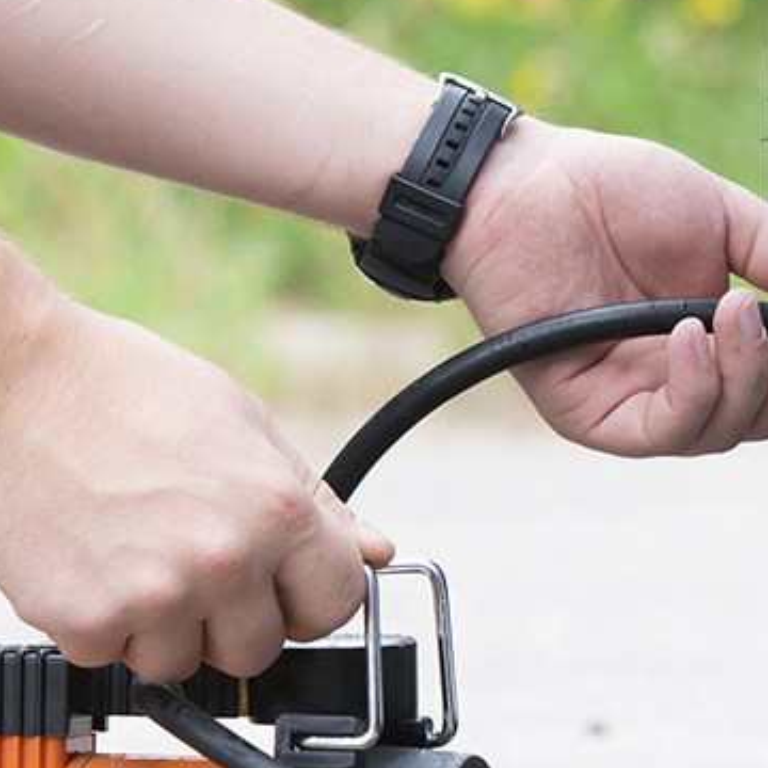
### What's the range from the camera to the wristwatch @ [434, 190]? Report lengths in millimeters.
1202

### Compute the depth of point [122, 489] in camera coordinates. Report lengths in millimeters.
1019

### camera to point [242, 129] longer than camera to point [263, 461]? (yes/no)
Yes.

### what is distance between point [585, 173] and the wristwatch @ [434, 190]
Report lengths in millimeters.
46

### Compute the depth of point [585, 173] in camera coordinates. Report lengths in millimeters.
1219

